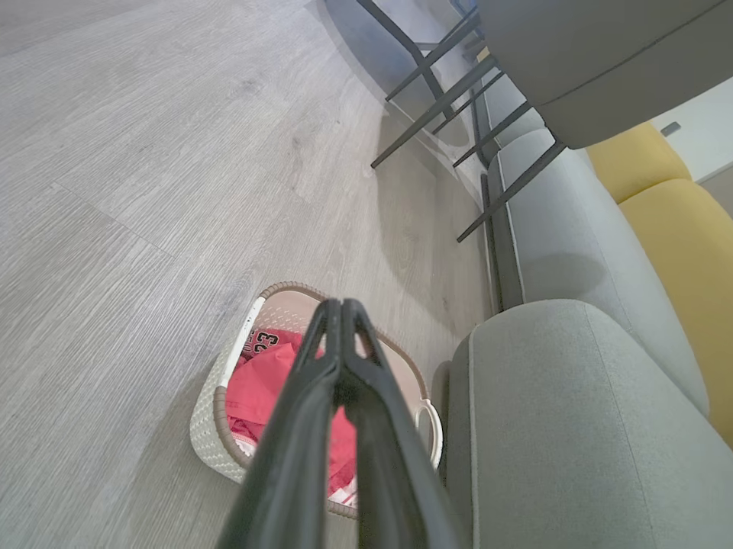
farther item, the surface at [544, 229] vs the surface at [188, 103]: the surface at [544, 229]
estimated depth of the surface at [171, 59]: 72.3 centimeters
closest to lens, the surface at [478, 194] or the surface at [161, 101]: the surface at [161, 101]
